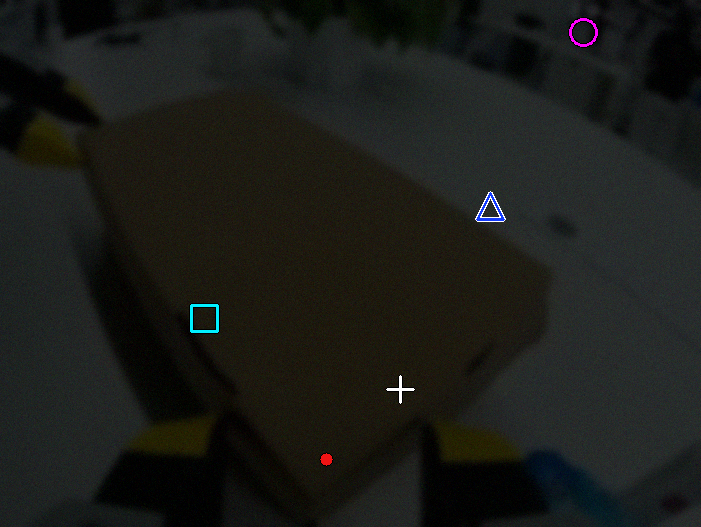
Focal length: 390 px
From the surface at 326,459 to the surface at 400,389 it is 1.3 inches.
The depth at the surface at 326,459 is 3.8 inches.
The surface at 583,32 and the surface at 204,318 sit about 226.5 inches from each other.
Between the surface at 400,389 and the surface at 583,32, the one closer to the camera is the surface at 400,389.
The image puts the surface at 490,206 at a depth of 15.6 inches.
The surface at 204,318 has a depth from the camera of 4.9 inches.
